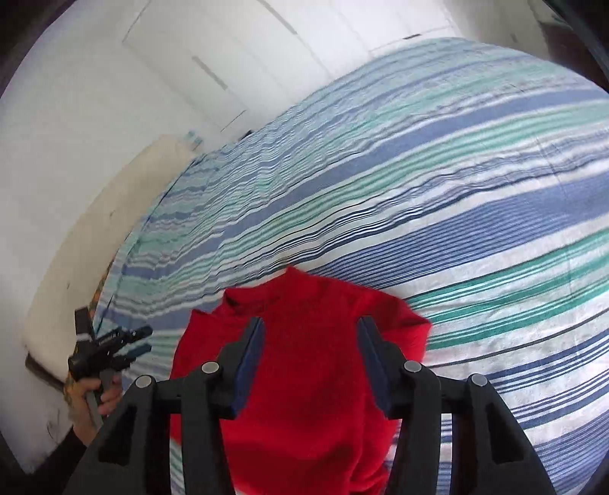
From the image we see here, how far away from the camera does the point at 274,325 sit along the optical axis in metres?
0.25

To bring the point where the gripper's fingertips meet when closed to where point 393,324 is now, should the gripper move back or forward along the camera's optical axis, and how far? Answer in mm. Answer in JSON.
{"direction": "forward", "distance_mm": 38}

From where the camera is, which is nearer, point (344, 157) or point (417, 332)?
point (417, 332)

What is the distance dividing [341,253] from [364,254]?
0.03 metres

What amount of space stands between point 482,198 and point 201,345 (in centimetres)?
42.0

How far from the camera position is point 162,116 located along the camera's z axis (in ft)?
4.68

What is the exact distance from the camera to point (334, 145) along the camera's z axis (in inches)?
18.22

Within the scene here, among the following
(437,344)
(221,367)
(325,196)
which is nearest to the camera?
(221,367)

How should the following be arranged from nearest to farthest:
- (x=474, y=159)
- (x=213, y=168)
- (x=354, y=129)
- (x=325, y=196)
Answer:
(x=474, y=159) < (x=325, y=196) < (x=354, y=129) < (x=213, y=168)

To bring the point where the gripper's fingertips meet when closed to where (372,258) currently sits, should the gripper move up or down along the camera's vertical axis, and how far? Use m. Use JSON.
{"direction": "up", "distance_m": 0.039}

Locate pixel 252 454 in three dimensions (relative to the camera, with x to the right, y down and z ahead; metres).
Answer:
(-0.049, 0.173, 0.154)

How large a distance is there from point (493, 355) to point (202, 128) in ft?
7.74

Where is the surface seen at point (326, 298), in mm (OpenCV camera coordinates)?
(19, 37, 230)

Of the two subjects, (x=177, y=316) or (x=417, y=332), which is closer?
(x=417, y=332)

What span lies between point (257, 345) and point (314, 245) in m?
0.22

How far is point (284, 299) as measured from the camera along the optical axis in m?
0.27

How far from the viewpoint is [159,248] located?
804 mm

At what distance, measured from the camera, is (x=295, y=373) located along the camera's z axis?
18.8 centimetres

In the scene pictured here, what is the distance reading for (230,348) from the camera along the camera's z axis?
0.09 m

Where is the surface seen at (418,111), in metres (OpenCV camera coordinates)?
(0.208, -0.281, 0.338)

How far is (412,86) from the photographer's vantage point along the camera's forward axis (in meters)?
0.42

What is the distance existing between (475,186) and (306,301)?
8.65 inches

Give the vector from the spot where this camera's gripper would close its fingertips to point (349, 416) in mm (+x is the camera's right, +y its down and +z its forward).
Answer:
(29, 75, 11)

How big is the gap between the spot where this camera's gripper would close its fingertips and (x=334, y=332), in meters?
0.08

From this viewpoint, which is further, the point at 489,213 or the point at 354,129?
the point at 354,129

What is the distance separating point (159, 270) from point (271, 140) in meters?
0.67

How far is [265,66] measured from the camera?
137.9cm
